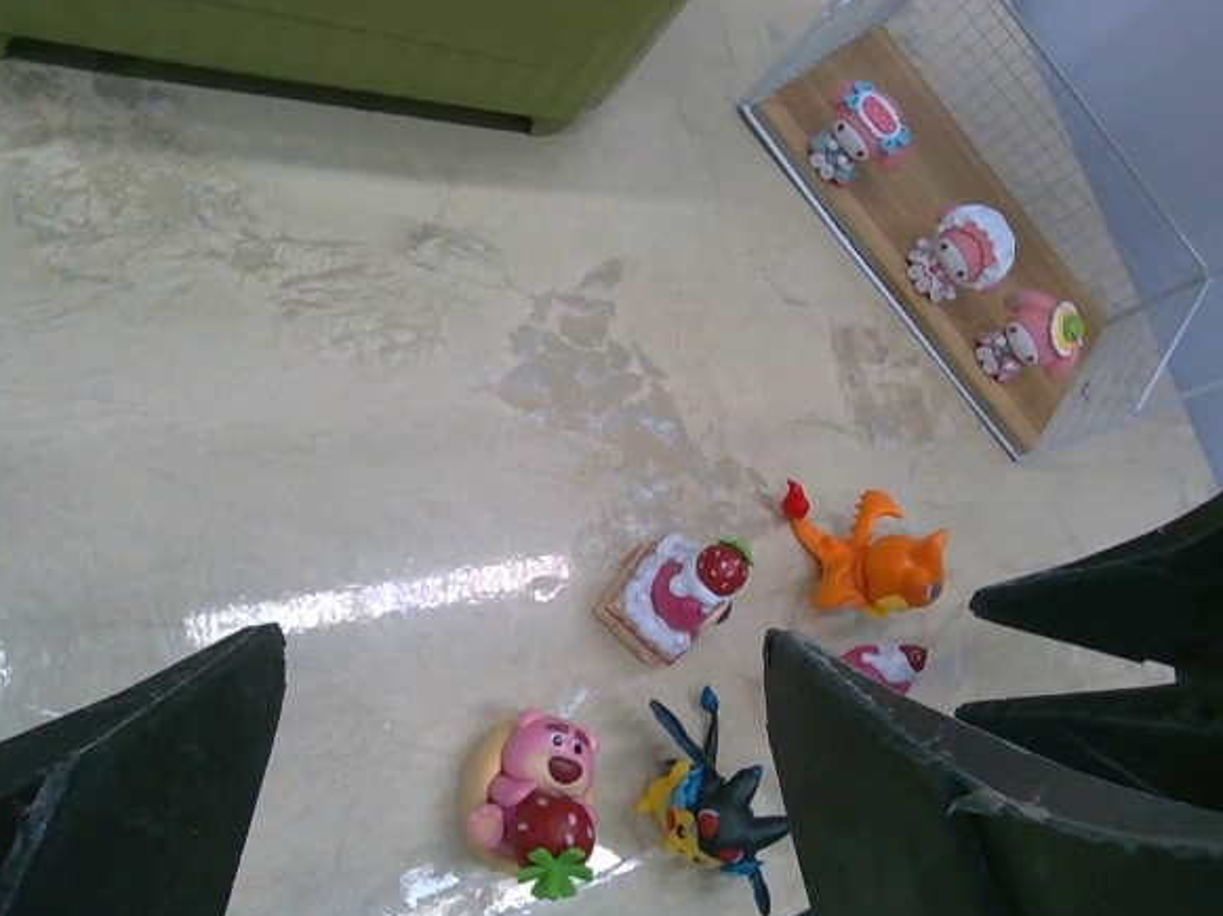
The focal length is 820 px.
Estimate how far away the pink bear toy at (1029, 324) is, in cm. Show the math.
Actual size ≈ 4.6 cm
Endpoints: (1029, 291), (1029, 365)
Size in the image = 365 - 291 = 74 px
Distance from the camera = focal length · actual size / size in the image = 820 · 4.6 / 74 = 51.0 cm
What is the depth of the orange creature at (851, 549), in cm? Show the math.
Actual size ≈ 7.0 cm
Endpoints: (802, 544), (942, 561)
Size in the image = √((942 - 802)² + (561 - 544)²) = 141 px
Distance from the camera = focal length · actual size / size in the image = 820 · 7.0 / 141 = 40.7 cm
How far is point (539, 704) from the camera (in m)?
0.350
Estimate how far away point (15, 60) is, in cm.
33.0
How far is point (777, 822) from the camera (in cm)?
31.3
